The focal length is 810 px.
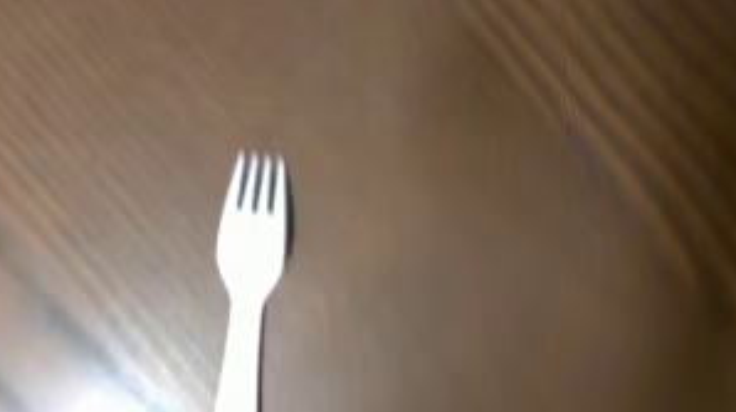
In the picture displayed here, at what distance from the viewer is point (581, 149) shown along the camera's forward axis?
326 millimetres

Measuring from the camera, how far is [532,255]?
12.77 inches

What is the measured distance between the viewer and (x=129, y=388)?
1.033 ft

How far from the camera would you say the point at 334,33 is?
0.321 m

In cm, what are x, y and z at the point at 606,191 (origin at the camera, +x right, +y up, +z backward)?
(9.0, 0.5, -32.6)

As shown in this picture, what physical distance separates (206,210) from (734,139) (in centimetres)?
20.4

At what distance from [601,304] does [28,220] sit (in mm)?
231

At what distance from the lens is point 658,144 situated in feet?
1.074

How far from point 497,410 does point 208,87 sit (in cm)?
17.2

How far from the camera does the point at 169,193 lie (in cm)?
31.6

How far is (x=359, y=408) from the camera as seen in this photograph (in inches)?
12.61

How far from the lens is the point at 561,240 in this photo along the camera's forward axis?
32.5 cm

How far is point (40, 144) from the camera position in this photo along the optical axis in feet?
1.028

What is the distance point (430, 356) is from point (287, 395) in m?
0.059

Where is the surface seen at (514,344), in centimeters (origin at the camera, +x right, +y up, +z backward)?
(5.6, -5.5, -32.4)

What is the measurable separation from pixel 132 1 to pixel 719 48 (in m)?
0.227

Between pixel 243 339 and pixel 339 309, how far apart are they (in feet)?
0.132

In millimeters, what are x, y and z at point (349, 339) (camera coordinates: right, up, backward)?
(-8, -53, -320)
